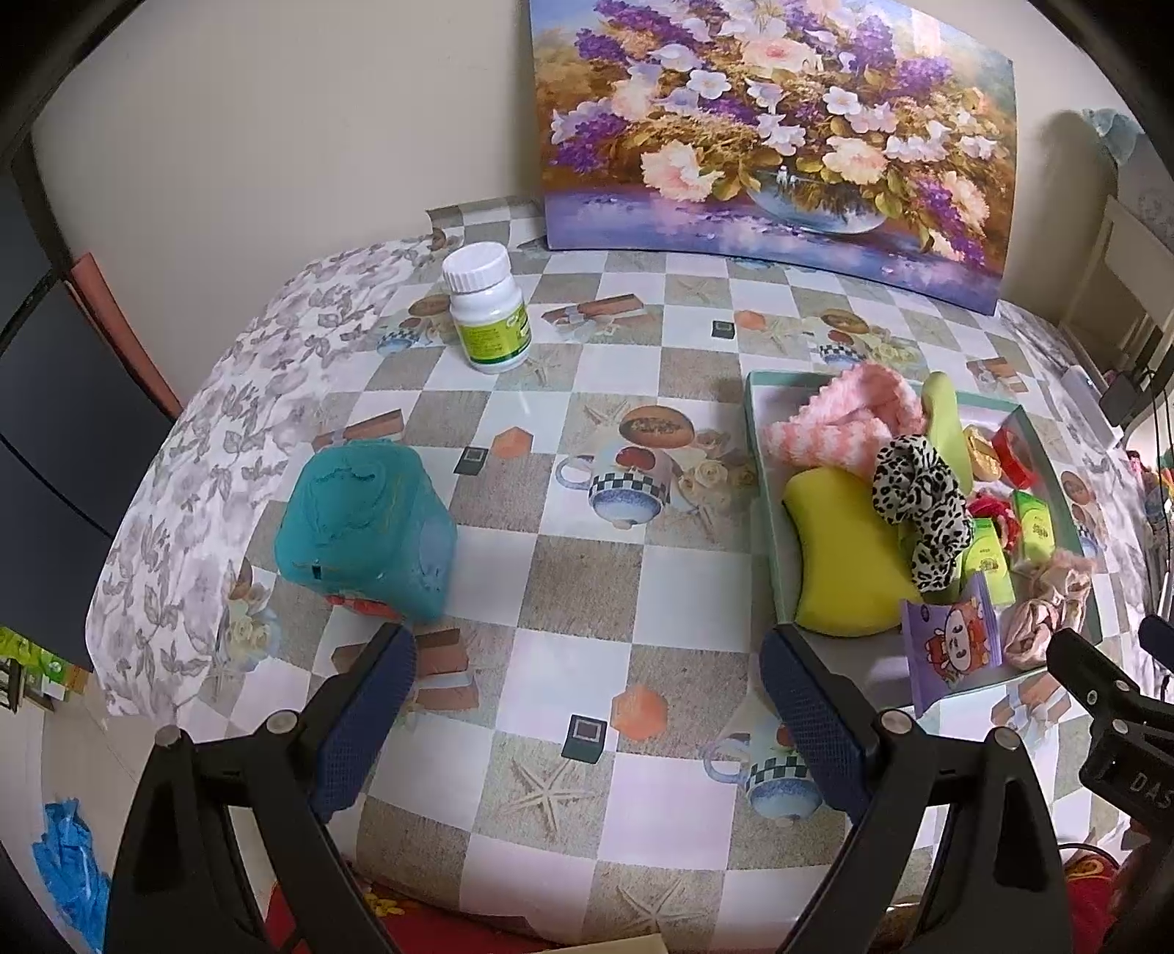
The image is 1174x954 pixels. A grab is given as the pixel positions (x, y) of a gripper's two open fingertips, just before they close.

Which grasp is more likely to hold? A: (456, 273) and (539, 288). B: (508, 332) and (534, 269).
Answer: A

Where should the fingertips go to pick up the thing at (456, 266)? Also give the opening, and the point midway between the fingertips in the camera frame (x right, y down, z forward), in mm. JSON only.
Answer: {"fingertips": [[437, 305], [527, 277]], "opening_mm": 73, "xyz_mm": [-80, -164, 313]}

